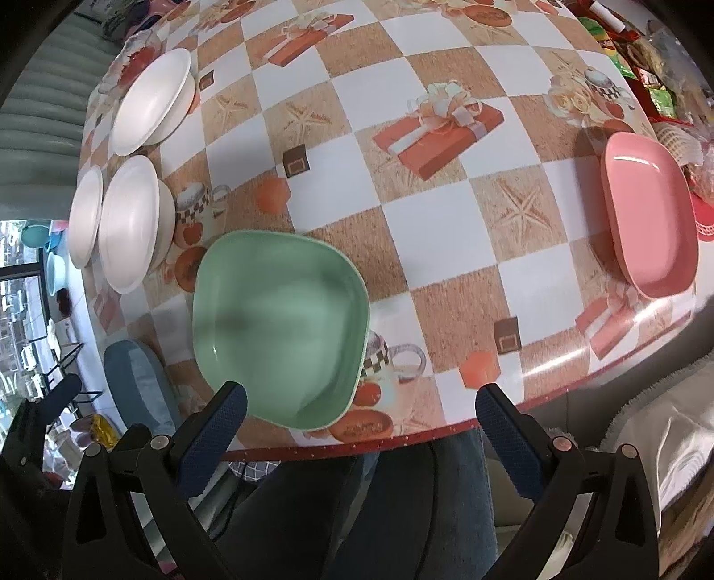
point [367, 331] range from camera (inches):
6
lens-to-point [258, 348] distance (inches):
7
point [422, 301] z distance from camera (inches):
6
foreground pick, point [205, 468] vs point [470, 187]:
point [205, 468]
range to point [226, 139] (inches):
6
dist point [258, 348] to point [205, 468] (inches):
4
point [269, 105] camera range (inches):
6
